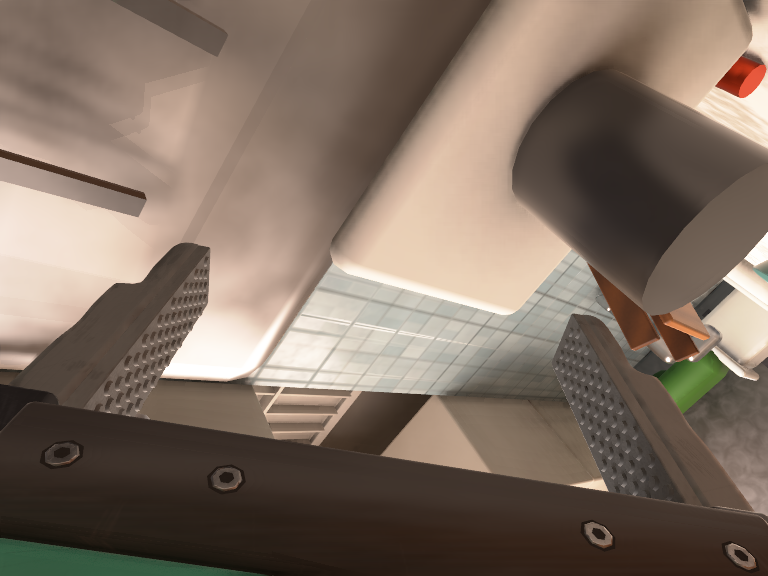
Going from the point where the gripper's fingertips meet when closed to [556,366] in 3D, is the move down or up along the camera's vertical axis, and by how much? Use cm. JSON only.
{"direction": "down", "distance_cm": 1.9}

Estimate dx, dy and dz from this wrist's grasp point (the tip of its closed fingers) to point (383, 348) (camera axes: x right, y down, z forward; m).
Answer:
(-0.003, 0.153, 1.227)

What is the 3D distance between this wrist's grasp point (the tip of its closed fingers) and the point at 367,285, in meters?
1.030

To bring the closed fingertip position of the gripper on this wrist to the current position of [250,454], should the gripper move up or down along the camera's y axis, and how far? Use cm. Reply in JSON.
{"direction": "down", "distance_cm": 1.7}

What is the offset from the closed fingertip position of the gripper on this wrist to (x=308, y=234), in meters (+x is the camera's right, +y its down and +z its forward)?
(-0.031, -0.027, 0.040)

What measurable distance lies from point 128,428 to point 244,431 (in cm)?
109.1

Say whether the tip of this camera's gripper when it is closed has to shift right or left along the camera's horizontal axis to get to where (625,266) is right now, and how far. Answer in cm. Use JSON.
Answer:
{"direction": "right", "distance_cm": 6.8}

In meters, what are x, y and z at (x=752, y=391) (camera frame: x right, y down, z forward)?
(1.529, 0.429, 2.194)

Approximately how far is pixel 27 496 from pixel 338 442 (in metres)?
2.396

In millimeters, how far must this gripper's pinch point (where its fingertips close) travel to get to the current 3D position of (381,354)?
1253

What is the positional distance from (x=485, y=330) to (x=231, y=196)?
57.98 inches

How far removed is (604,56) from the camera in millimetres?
173

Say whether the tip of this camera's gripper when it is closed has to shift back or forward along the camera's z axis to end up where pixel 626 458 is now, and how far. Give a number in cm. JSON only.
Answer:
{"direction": "back", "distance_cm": 4.3}

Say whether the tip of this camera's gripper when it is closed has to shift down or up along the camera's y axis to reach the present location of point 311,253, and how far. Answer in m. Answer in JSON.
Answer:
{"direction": "up", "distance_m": 0.020}

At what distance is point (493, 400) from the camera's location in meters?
1.947

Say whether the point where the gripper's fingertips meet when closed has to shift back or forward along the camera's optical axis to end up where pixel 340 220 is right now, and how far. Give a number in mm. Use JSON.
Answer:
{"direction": "forward", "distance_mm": 43}

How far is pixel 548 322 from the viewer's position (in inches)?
69.76

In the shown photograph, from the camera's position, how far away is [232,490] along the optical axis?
0.220ft

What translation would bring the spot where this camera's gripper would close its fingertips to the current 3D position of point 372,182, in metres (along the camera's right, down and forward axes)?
(-0.006, -0.041, 0.011)

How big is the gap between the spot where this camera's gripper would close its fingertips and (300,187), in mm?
57
